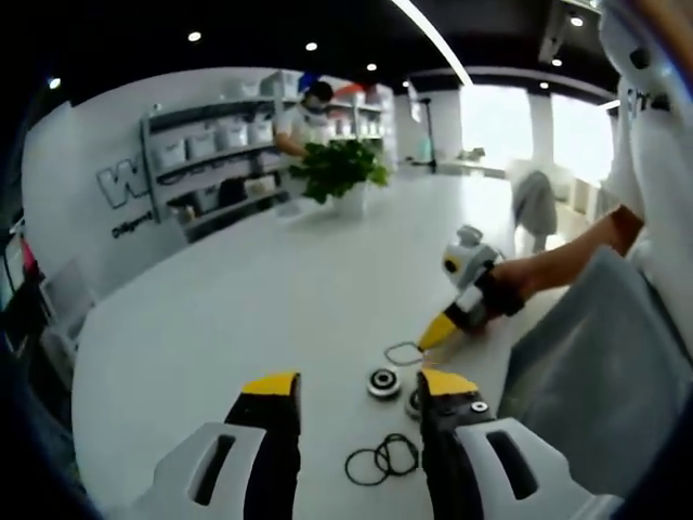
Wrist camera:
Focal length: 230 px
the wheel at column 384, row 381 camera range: 0.24 meters
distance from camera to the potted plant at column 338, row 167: 0.75 meters
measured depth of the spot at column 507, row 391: 0.21 meters
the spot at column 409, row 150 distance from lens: 4.65 meters
